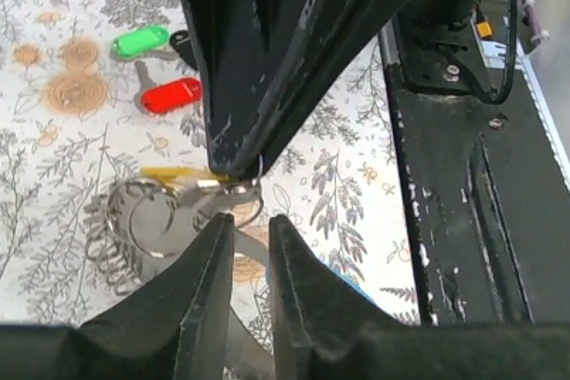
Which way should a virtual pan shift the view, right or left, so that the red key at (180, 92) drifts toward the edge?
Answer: right
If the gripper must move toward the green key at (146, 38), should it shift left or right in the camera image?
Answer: left
